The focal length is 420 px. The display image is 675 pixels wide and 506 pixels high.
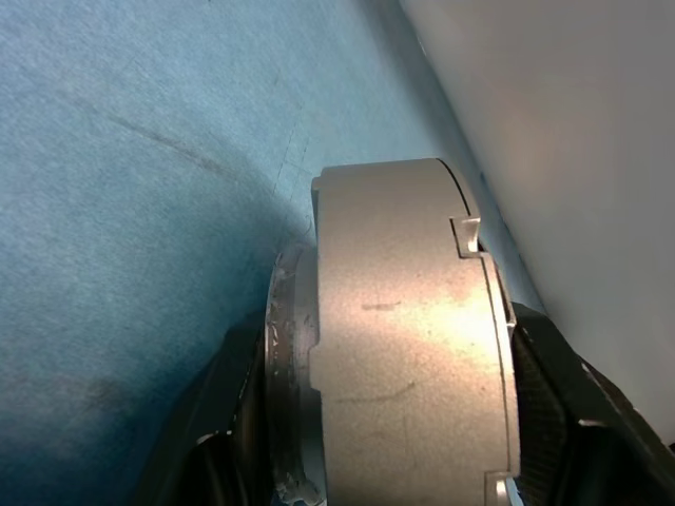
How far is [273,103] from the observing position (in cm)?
14.3

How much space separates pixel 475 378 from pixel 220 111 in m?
0.10

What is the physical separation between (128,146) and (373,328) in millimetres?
70

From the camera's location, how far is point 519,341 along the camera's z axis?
0.244 ft

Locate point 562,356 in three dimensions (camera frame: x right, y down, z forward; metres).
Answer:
(0.038, 0.017, 0.071)

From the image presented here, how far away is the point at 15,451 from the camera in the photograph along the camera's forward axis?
0.212ft

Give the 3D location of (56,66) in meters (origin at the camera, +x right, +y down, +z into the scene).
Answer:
(-0.058, -0.039, 0.084)

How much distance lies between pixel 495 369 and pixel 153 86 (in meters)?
0.10

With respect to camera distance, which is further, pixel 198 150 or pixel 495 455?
pixel 198 150

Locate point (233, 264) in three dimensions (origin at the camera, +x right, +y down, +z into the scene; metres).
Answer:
(-0.027, 0.002, 0.108)

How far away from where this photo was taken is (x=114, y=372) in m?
0.08

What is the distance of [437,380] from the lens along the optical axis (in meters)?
0.06

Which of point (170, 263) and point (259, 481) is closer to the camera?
point (259, 481)

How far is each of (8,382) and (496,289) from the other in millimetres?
81

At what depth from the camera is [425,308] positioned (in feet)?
0.22

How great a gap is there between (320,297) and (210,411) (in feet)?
0.08

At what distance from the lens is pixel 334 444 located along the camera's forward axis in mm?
62

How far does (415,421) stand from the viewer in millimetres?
62

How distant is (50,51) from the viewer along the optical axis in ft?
0.27

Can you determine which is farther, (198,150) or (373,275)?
(198,150)
